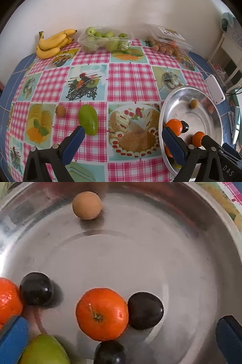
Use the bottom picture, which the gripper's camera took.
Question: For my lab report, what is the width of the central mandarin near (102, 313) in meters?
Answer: About 0.035 meters, judging by the image.

